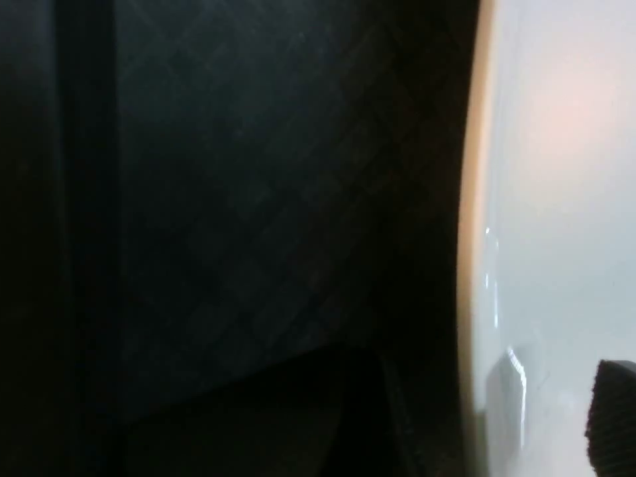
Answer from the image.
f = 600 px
1. Say how far the spot at (303, 142) is from the plate at (581, 199). Answer in millimetres. Leave out the unit.
66
2. distance camera the plate at (581, 199)
Answer in millimetres. Leave out the unit.
130
3. Need depth of the spot at (529, 326) from the camera. Answer in millimetres. Leave out the unit.
131
4. How far do you reckon the spot at (332, 328) is from the spot at (254, 368)? Answer in millimetres. Leave out the unit.
16
5. Could you estimate how far the spot at (545, 316) is from the camera? Answer in millimetres. Leave out the unit.
133
6. In this picture, how far from the camera is the spot at (303, 142)? Answer in millimetres. Leave out the unit.
97
7. depth from camera for the spot at (371, 174)
Answer in millimetres. Leave out the unit.
106
